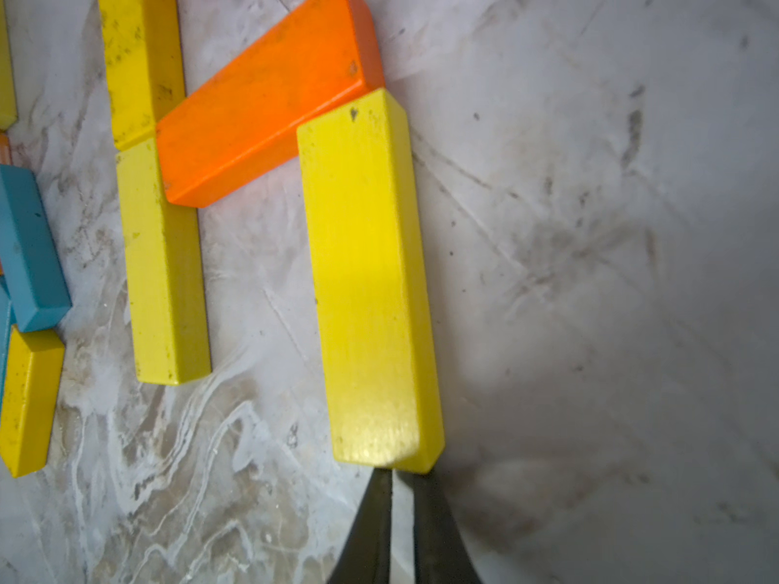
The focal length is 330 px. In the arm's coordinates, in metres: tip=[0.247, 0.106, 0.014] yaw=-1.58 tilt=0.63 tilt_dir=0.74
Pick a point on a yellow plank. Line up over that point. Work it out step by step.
Yellow plank: pixel (369, 271)
Going straight down, the gripper lands at: (411, 470)
Gap right in the image ~ -0.005 m
Gap up in the image ~ 0.055 m
Image right, in the arm's axes = (cos(yaw), sin(yaw)) = (cos(-1.58), sin(-1.58)) = (-0.009, -1.000)
Image up, in the arm's axes = (-sin(yaw), cos(yaw)) = (1.000, -0.009)
Move = gap right * image right + gap up * image up = -0.005 * (-0.009, -1.000) + 0.055 * (1.000, -0.009) = (0.055, 0.005) m
New position = tip + move = (0.247, 0.106) + (0.055, 0.005) = (0.302, 0.111) m
Length of the move = sqrt(0.055**2 + 0.005**2) = 0.055 m
Lined up before the move (within 0.02 m)? 0.055 >= 0.02, so no
